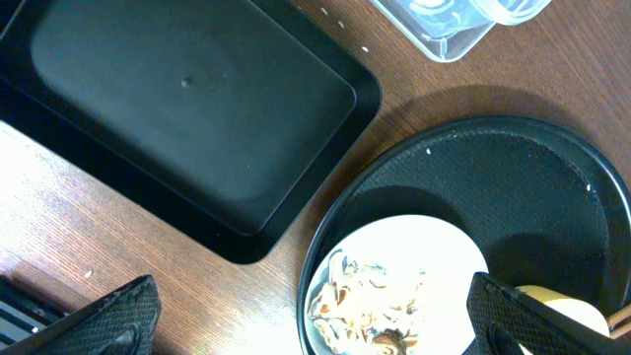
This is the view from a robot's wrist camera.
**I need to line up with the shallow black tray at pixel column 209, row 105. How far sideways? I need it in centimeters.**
Approximately 9.1 cm left.

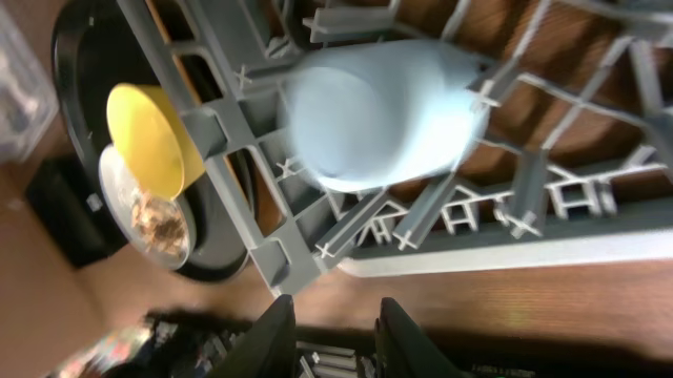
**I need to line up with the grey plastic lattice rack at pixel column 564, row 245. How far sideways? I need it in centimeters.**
Approximately 13.1 cm right.

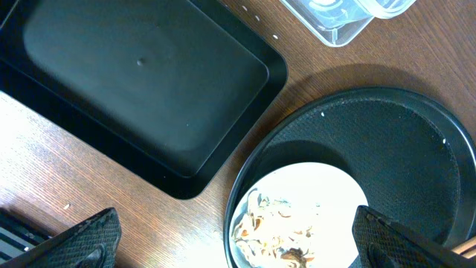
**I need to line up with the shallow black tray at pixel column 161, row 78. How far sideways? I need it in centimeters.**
Approximately 8.7 cm left.

